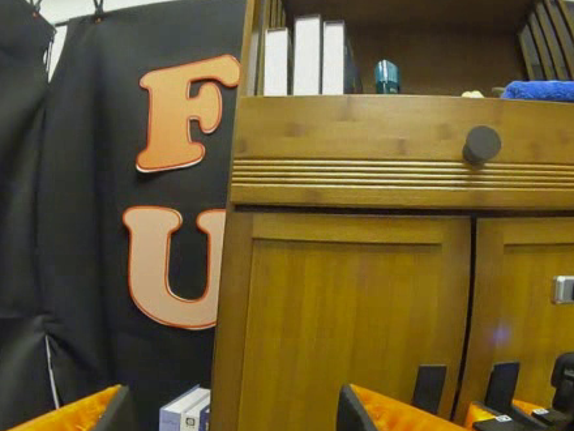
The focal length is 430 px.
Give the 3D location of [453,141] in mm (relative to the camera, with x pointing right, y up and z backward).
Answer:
(189, 90, -439)

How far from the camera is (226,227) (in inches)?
18.20

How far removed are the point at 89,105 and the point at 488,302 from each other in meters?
1.054

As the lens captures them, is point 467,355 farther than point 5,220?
No

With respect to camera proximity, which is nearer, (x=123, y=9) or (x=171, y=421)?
(x=171, y=421)

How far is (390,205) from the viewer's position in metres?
0.439

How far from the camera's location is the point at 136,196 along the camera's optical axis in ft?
3.102

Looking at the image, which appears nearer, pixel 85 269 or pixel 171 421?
pixel 171 421

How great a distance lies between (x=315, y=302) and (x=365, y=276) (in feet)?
0.204

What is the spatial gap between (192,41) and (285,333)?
90.7 cm

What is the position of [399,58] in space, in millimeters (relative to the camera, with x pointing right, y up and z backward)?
(261, 391, -850)

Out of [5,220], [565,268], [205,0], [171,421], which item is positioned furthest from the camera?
[205,0]

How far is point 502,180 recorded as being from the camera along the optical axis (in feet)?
1.379

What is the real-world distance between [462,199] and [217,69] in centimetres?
74.2

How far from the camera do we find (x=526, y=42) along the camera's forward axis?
2.558 ft

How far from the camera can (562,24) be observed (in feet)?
1.939

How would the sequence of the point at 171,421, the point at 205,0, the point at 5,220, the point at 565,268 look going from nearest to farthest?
the point at 565,268 < the point at 171,421 < the point at 5,220 < the point at 205,0

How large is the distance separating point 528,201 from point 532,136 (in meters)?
0.089

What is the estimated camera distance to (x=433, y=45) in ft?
2.761

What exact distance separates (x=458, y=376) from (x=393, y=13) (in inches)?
32.60

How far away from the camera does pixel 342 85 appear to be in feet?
1.817

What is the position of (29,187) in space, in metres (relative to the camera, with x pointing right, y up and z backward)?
(-0.637, 0.071, -0.894)

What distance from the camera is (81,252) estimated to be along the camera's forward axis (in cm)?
95.1
